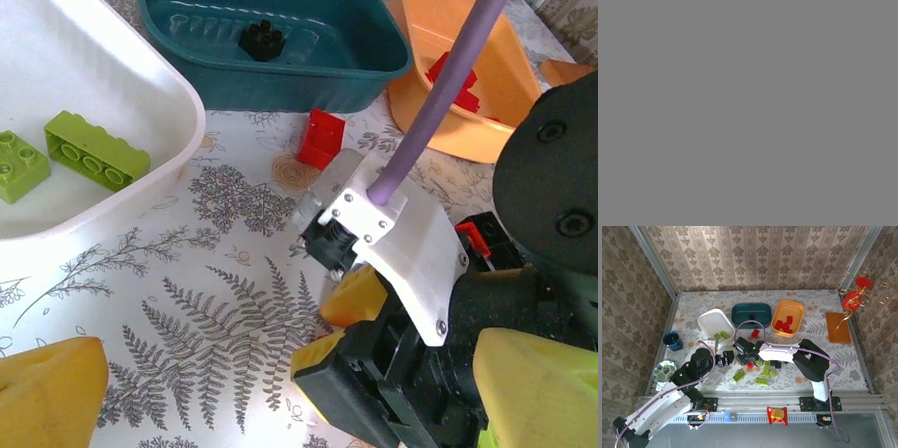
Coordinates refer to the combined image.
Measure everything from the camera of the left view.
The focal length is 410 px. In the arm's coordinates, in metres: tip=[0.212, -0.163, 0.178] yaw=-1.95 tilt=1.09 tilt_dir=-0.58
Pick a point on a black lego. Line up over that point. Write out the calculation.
Black lego: at (263, 39)
Going straight down, the gripper lands at: (184, 428)
Offset right in the image ~ 0.028 m
Offset up in the image ~ 0.319 m
Image right, in the arm's axes = (cos(yaw), sin(yaw)) = (cos(-1.95), sin(-1.95)) = (-0.370, -0.929)
Image up, in the arm's axes = (-sin(yaw), cos(yaw)) = (0.929, -0.370)
Move = offset right * image right + offset up * image up = 0.028 * (-0.370, -0.929) + 0.319 * (0.929, -0.370) = (0.286, -0.144) m
Target = tip + move = (0.212, -0.163) + (0.286, -0.144) = (0.498, -0.307) m
Distance to move = sqrt(0.286**2 + (-0.144)**2) = 0.320 m
Lined up before the move (within 0.02 m)? 0.320 >= 0.02, so no
